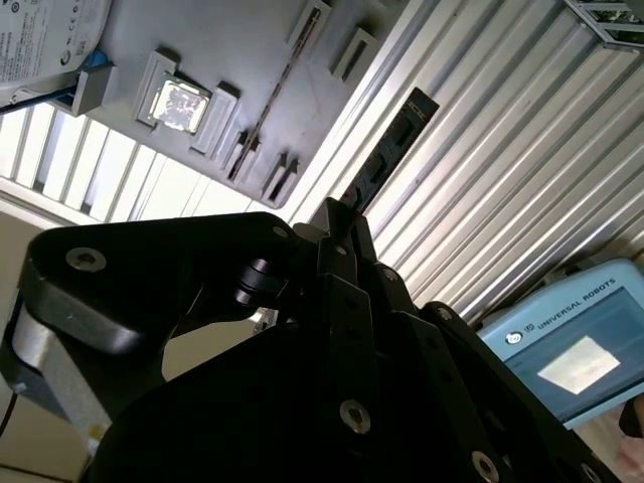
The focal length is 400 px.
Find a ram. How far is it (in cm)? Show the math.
Location: (390, 157)
Opposite edges: (350, 205), (427, 96)
Apparent span = √((427 - 350)² + (205 - 96)²) = 133 px
True span ≈ 4.8 cm
Depth = focal length × true span / apparent span = 400 × 4.8 / 133 = 14.4 cm
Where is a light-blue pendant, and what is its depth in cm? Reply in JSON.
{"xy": [574, 347], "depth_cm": 40.3}
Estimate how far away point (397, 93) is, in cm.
30.4
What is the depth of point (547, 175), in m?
0.34
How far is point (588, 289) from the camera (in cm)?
36.3
